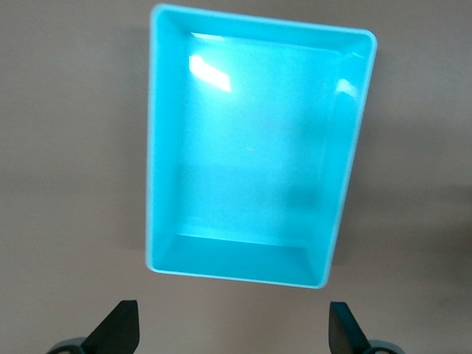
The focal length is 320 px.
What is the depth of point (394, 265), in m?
0.55
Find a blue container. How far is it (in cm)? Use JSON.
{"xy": [257, 98], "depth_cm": 45.9}
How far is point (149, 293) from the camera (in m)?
0.56
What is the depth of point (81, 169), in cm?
49.0
